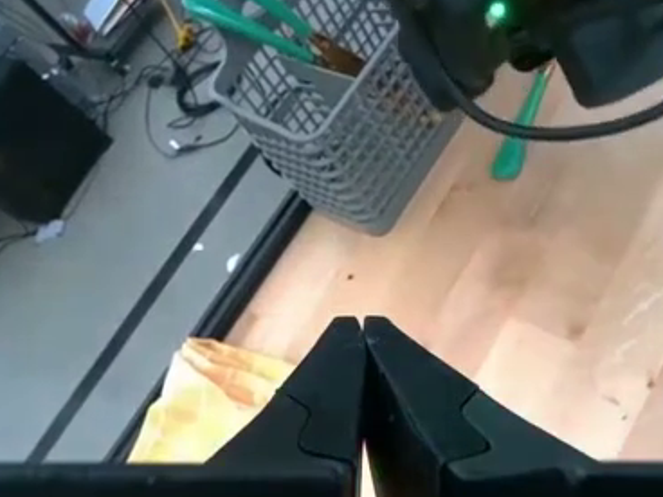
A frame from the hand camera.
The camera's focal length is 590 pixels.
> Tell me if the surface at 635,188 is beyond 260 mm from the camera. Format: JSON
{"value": true}
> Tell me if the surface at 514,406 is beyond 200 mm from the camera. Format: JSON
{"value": true}
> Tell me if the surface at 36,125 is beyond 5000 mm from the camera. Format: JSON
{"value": false}
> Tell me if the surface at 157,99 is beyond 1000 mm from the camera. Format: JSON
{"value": true}
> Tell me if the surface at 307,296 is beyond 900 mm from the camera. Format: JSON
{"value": false}
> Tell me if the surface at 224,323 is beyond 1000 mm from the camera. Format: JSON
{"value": false}
